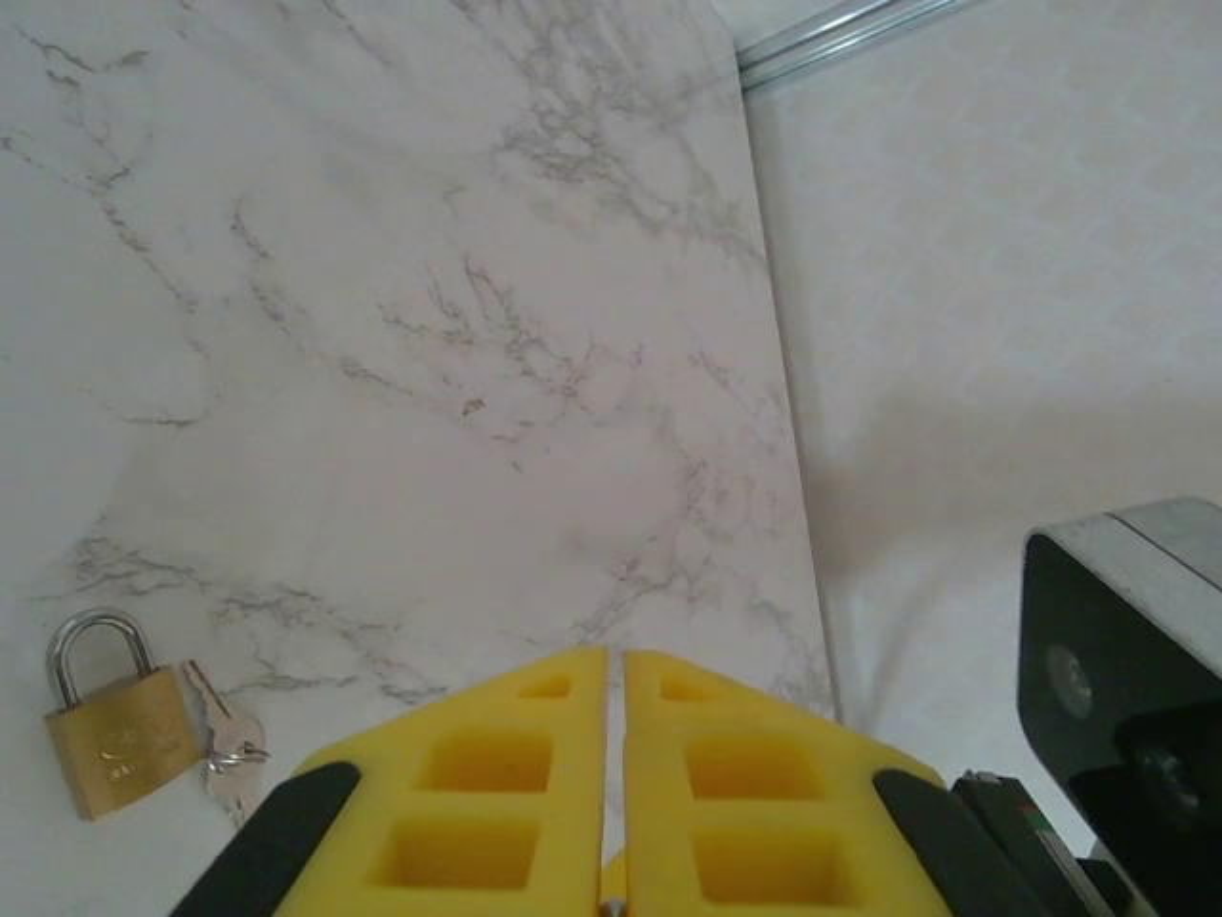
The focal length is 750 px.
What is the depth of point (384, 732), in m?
0.070
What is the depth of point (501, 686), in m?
0.080
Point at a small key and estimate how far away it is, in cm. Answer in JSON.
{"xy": [235, 753], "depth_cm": 19.1}
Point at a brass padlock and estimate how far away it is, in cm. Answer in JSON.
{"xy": [128, 740], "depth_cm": 16.1}
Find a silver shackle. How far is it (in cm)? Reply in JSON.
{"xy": [117, 619], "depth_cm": 16.7}
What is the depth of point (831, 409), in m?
0.692
